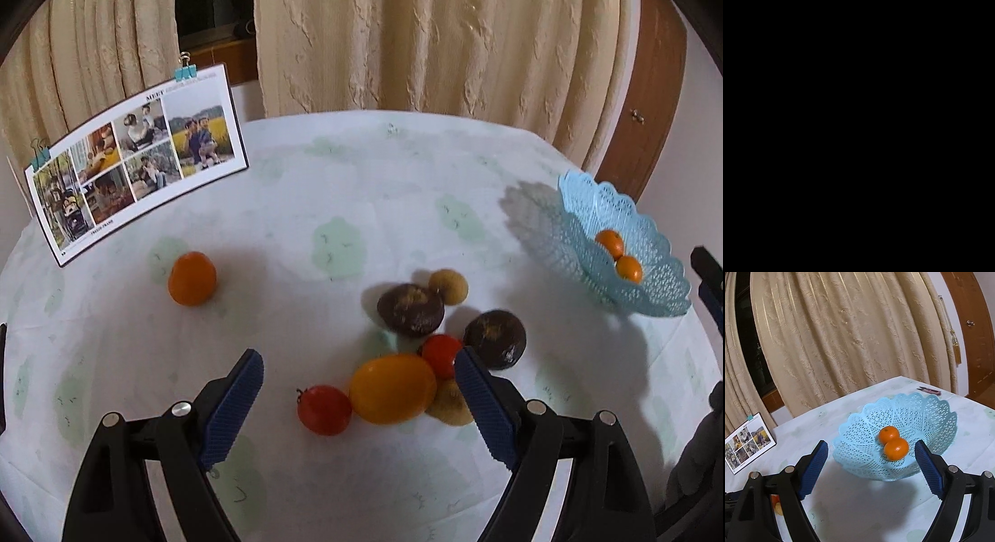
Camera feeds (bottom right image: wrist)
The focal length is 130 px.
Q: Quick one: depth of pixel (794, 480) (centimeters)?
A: about 6.6 centimeters
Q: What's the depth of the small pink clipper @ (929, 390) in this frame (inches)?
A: about 14.6 inches
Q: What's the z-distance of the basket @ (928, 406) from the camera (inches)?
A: about 9.7 inches
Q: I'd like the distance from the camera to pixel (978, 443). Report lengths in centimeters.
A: about 15.4 centimeters
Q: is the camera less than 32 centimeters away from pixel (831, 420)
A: no
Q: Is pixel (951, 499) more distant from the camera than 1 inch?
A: yes
